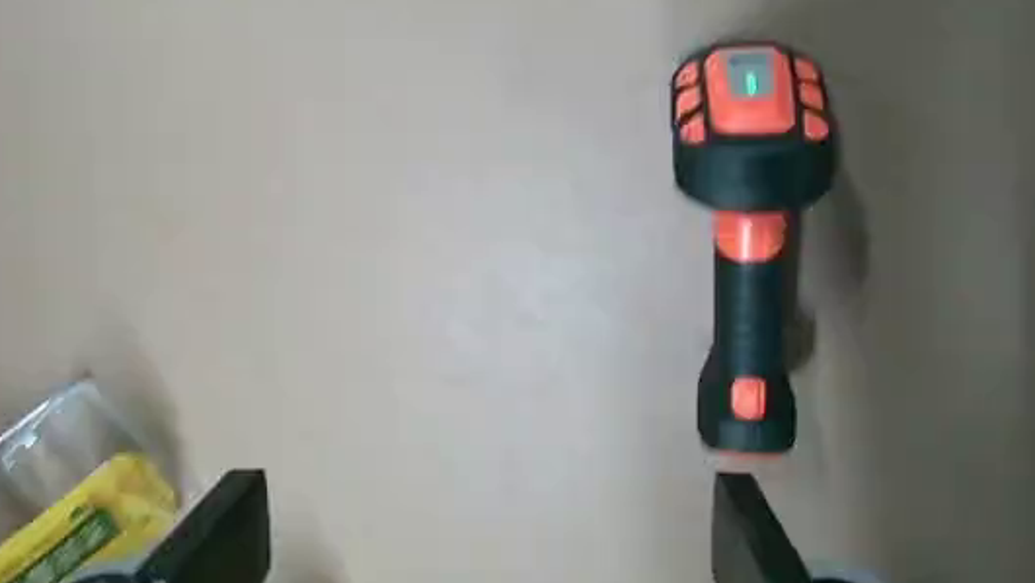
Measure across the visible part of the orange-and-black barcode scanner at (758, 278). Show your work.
True span ~ 19.5 cm
Opposite edges: (750, 44), (765, 453)
Apparent span = sqrt((765 - 750)**2 + (453 - 44)**2) = 409 px
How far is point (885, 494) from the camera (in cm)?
42.9
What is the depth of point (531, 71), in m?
0.410
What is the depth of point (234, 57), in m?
0.444
